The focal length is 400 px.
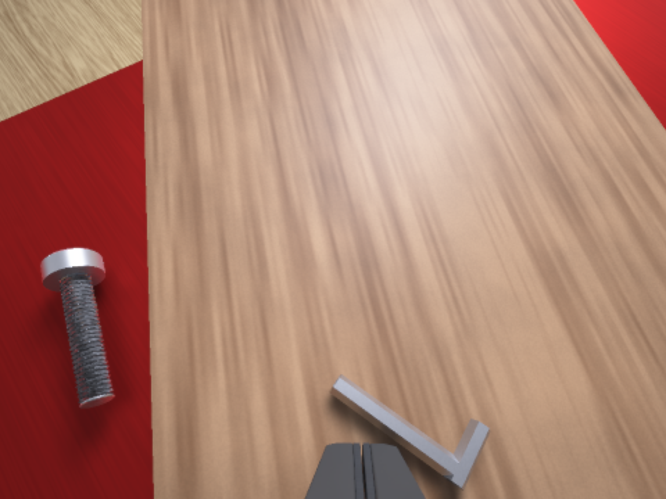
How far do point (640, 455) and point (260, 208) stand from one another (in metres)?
0.17

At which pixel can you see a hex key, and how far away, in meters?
(414, 438), 0.130 meters

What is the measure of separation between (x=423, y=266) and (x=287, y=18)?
0.526 ft

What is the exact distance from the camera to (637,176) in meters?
0.19

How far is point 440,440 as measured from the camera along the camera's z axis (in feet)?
0.45

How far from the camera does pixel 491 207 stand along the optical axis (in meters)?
0.18

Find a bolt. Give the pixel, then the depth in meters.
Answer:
[81,319], 0.134 meters

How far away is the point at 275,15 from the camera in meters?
0.22

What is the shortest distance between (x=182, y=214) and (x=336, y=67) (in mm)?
111

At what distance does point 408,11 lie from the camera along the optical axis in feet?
0.76

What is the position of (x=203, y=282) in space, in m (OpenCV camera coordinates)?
(-0.050, 0.013, 0.155)

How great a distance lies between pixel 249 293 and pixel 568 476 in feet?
0.42

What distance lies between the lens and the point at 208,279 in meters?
0.16

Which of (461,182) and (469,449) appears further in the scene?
(461,182)

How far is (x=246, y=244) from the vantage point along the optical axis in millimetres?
163

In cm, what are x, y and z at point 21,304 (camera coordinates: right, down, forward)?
(-11.5, 2.0, 14.8)

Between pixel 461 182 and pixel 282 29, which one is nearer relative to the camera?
pixel 461 182

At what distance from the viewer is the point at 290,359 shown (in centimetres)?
14.4
